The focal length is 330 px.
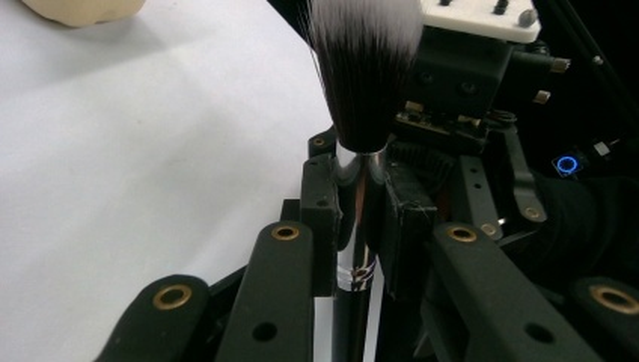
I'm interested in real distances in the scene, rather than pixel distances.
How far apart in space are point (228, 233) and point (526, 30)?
0.620 ft

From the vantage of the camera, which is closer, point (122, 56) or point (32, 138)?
point (32, 138)

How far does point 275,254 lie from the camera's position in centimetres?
6.6

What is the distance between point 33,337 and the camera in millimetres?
128

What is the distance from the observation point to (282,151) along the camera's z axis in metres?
0.296

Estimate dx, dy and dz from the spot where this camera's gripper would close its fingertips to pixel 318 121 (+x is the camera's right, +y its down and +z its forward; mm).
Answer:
(-11, -69, 255)

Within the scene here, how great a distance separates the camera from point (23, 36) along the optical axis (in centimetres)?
18.4

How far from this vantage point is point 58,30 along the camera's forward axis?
20.0 cm

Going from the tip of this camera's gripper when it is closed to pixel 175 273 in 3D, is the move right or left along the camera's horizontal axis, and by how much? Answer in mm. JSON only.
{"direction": "left", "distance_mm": 88}

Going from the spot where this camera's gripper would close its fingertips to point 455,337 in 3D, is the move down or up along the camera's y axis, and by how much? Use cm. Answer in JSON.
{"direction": "down", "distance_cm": 2.9}

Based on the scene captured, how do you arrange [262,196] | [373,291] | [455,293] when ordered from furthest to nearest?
1. [373,291]
2. [262,196]
3. [455,293]

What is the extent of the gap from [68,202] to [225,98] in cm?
14.9

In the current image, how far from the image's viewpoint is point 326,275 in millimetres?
80

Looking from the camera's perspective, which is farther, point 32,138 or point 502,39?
point 32,138

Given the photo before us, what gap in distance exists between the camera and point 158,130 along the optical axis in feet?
0.709

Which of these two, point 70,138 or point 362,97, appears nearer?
point 362,97

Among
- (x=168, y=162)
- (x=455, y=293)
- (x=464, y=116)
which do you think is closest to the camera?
(x=455, y=293)

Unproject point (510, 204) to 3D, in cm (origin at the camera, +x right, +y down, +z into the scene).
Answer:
(8.2, 1.0, 14.0)

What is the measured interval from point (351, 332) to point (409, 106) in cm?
11.5

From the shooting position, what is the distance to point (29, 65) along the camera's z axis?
17.8 centimetres

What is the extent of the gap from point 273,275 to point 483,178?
0.115 meters

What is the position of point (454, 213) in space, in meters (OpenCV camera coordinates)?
(0.058, 0.014, 0.141)

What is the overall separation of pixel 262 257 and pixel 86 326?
12.6 cm

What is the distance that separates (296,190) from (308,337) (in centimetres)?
23.5

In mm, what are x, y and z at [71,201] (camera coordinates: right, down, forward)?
(-122, 10, 160)

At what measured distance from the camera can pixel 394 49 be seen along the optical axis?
0.226 feet

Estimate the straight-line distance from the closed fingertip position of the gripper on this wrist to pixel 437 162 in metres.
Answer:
0.064
